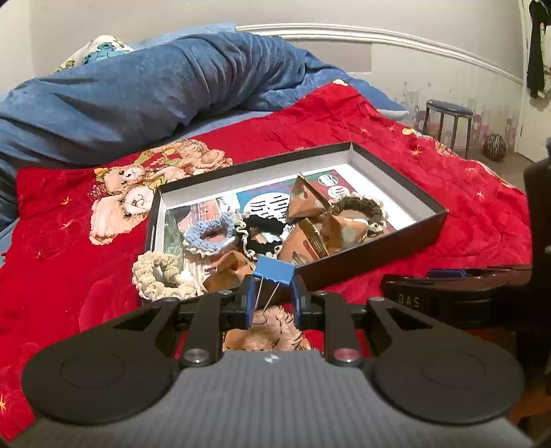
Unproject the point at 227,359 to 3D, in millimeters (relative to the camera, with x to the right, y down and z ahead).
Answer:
(-12, 36, 59)

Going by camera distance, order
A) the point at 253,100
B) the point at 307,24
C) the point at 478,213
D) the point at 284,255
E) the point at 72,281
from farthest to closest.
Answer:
the point at 307,24 → the point at 253,100 → the point at 478,213 → the point at 72,281 → the point at 284,255

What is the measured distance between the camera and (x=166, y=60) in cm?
53.0

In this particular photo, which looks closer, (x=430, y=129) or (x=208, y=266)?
(x=208, y=266)

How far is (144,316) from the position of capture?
0.08m

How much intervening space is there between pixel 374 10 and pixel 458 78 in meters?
0.83

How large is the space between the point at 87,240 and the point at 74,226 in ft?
0.21

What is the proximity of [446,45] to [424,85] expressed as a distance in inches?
15.59

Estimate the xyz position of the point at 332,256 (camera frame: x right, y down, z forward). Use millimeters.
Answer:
(49, 31, 209)

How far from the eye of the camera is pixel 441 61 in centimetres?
118.5

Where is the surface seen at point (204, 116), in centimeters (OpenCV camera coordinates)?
(-21.8, -33.0, 75.9)

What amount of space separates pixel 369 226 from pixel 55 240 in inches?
18.29

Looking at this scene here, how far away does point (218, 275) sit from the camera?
211mm

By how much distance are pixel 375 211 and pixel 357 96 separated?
52.0cm

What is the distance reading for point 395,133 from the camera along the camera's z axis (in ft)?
1.72

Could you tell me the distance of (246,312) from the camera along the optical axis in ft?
0.32

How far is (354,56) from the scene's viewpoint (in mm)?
1119

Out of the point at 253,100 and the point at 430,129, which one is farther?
the point at 430,129

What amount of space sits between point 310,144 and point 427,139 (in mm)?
262

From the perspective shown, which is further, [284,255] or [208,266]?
[208,266]

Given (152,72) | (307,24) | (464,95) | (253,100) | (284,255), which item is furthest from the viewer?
(464,95)

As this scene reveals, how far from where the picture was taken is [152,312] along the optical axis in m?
0.08

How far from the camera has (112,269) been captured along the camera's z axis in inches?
10.46
